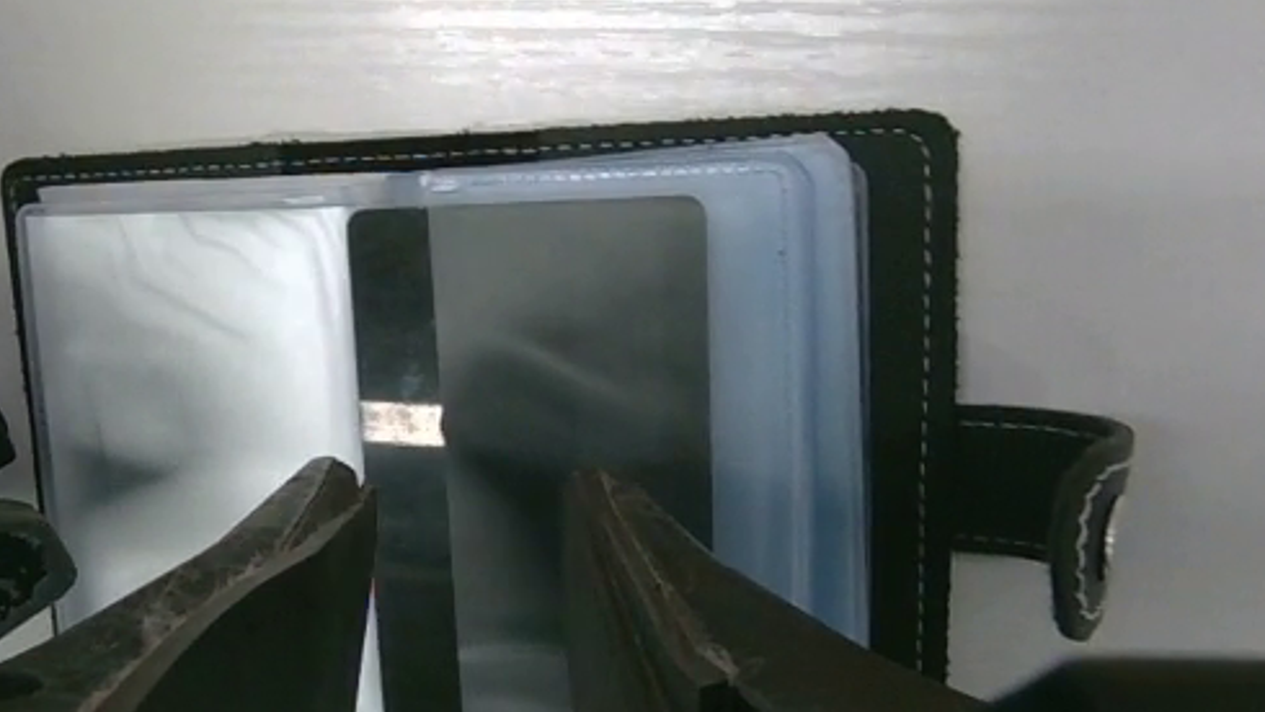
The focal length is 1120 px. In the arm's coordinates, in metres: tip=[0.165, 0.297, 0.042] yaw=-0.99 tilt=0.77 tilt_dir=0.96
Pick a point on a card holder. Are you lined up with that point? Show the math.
Card holder: at (992, 478)
Going straight down, the gripper lands at: (512, 453)
Offset right in the image ≈ 0.068 m
Offset up in the image ≈ 0.001 m
Image right, in the arm's axes = (cos(yaw), sin(yaw)) = (cos(-0.99), sin(-0.99)) = (0.549, -0.836)
Image up, in the arm's axes = (-sin(yaw), cos(yaw)) = (0.836, 0.549)
Move = offset right · image right + offset up · image up = 0.068 · (0.549, -0.836) + 0.001 · (0.836, 0.549) = (0.038, -0.056) m
Goal = tip + move = (0.165, 0.297) + (0.038, -0.056) = (0.203, 0.241) m
Distance to move = √(0.038² + (-0.056)²) = 0.068 m
Lined up (within 0.02 m)? 0.068 ≥ 0.02, so no
